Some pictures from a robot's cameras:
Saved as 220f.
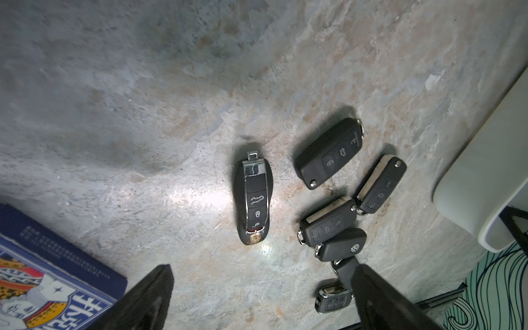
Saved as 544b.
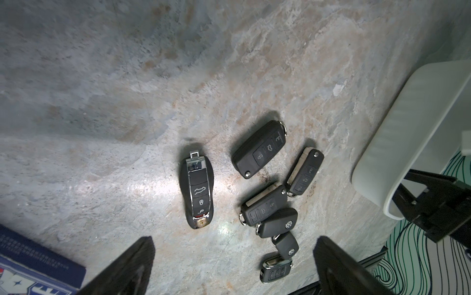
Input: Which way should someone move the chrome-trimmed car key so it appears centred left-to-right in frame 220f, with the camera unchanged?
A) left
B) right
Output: A) left
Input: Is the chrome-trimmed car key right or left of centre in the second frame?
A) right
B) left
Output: A) right
